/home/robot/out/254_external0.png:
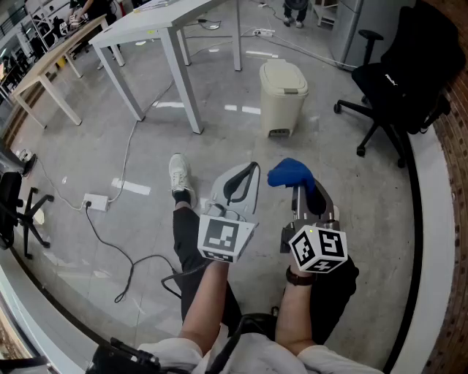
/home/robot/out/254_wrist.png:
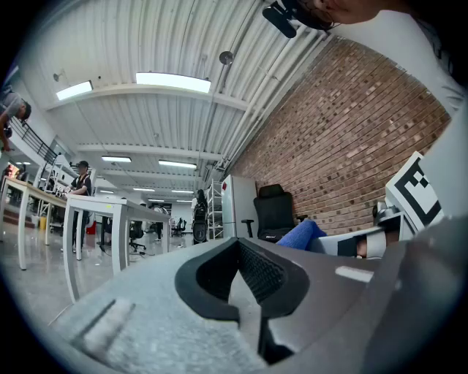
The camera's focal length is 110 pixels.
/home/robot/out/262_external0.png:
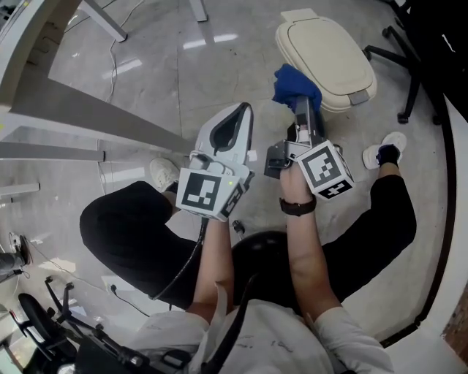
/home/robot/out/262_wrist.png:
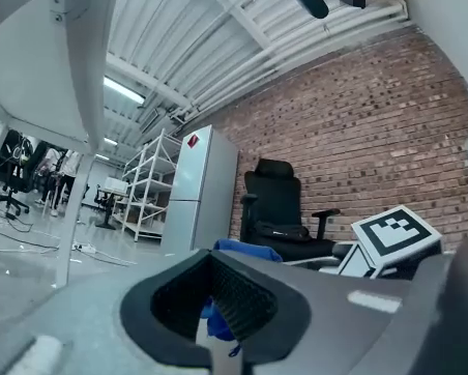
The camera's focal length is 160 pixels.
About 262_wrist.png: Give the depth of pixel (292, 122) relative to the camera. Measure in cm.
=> 161cm
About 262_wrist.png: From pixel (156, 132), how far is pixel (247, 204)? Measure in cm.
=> 363cm
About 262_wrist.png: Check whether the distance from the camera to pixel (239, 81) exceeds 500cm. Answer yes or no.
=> no
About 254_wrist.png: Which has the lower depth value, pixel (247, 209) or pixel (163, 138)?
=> pixel (247, 209)
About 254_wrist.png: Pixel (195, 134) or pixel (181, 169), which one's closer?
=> pixel (195, 134)
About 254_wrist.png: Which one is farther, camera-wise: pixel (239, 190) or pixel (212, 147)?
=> pixel (212, 147)
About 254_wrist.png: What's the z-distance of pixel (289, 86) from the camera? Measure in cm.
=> 133cm
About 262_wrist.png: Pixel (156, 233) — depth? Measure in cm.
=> 238cm
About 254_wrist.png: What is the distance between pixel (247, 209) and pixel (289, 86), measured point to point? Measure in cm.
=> 217cm
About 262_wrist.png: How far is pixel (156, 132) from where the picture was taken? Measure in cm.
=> 356cm
